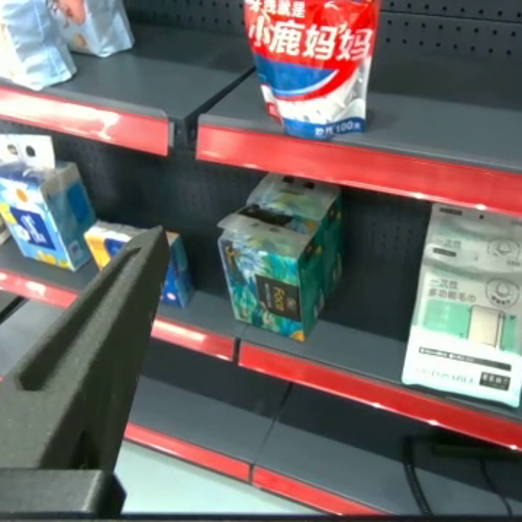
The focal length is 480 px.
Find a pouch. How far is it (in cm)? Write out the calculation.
Pixel: (308, 65)
Opposite edges: (255, 69), (370, 69)
Size in pixels = 370 − 255 = 115 px
True size ≈ 12.0 cm
Depth = focal length × true size / size in pixels = 480 × 12.0 / 115 = 50.1 cm
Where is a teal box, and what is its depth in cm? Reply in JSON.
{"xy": [280, 255], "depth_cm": 65.8}
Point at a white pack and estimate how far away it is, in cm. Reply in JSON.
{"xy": [471, 303], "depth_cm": 71.7}
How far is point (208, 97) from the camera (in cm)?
55.1
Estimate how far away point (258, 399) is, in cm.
105.2
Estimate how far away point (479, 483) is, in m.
0.943
